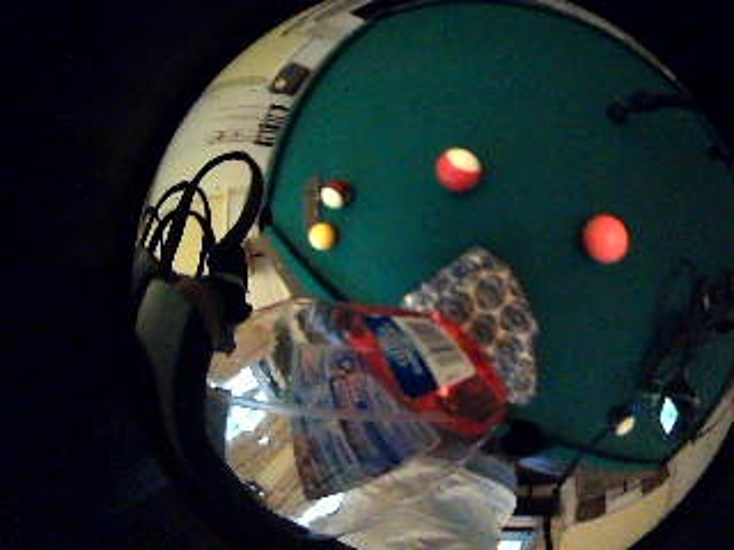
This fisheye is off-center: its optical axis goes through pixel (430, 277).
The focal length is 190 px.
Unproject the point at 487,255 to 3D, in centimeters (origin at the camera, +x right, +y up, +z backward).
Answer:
(6.2, 2.4, -19.8)

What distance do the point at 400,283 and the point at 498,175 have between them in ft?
0.786

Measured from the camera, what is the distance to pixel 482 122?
0.212 meters

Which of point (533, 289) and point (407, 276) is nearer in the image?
point (533, 289)

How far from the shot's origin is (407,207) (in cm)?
29.6

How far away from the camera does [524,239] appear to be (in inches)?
9.01

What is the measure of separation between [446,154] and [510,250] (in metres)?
0.151

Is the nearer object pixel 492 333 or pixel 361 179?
pixel 492 333

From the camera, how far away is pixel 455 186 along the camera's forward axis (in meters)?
0.214

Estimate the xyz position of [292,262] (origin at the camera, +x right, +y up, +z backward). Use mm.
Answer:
(-376, 41, -421)

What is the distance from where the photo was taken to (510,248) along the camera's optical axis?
24.0cm

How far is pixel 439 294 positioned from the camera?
211 mm

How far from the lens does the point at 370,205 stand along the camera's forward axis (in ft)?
1.059

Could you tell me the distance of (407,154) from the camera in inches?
10.73

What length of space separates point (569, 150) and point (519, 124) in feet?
0.265

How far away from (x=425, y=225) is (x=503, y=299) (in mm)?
171

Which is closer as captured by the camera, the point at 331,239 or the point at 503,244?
the point at 503,244

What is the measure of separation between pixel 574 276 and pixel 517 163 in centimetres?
17.2

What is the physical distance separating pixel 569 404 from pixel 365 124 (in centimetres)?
67.0

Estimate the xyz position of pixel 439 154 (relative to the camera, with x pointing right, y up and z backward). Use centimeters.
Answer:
(1.4, 19.1, -25.2)

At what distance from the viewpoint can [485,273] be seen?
0.186 meters
